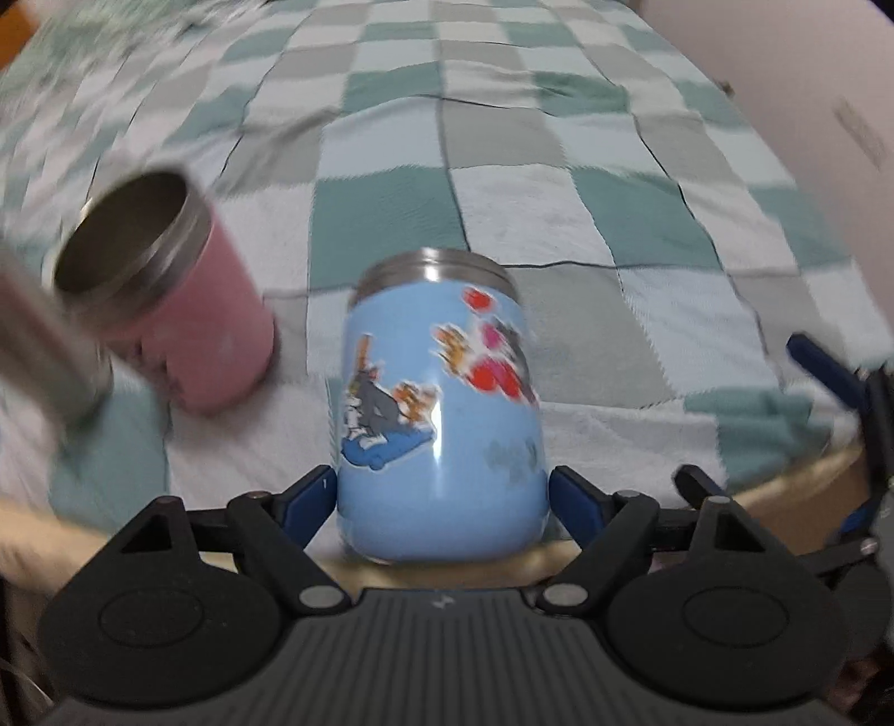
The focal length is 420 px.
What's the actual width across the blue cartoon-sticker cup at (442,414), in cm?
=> 6.7 cm
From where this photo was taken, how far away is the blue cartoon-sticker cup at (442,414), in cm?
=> 12.4 cm
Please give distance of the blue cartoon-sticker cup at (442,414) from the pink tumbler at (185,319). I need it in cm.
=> 10.3 cm
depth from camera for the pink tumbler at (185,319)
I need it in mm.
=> 135 mm
